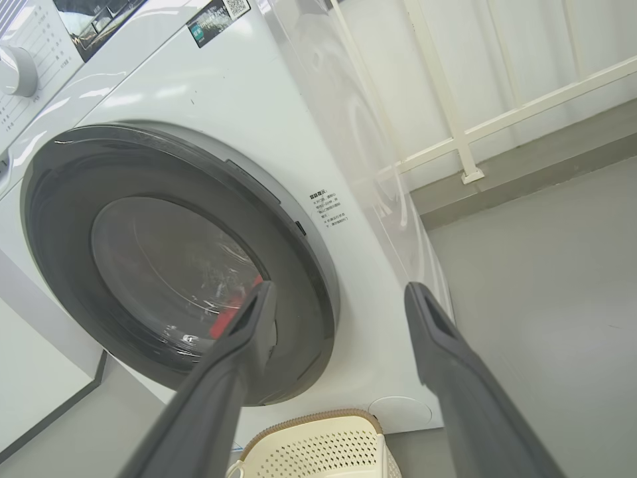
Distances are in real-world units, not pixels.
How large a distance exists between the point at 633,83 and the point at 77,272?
152.3 cm

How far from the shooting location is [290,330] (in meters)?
0.433

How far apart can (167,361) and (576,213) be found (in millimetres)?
1010

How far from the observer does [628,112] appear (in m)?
0.941

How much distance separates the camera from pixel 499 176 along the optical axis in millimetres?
1042

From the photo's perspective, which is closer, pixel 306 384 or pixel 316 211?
pixel 316 211

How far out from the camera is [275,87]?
0.320 metres

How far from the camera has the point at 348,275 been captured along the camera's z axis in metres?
0.415

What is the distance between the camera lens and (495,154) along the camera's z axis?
1.133 m

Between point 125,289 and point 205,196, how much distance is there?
0.297m

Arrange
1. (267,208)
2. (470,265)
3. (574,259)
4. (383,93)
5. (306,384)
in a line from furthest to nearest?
(383,93) > (470,265) > (574,259) > (306,384) > (267,208)

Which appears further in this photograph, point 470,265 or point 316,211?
point 470,265

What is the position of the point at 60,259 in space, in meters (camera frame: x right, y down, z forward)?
(-0.377, 0.030, 0.474)

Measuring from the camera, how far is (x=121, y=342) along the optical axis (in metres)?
0.555

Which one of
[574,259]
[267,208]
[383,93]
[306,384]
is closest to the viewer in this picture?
[267,208]

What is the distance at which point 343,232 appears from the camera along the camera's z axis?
1.263 feet

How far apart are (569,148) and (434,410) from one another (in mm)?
931

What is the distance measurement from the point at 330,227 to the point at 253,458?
45.6cm

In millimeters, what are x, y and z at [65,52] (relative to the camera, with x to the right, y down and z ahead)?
(-284, -210, 356)

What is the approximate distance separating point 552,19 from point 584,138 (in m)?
0.366

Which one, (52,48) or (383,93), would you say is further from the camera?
(383,93)

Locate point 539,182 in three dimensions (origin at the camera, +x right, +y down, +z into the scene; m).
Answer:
(0.687, -0.178, 0.983)

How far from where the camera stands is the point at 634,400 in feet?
1.432
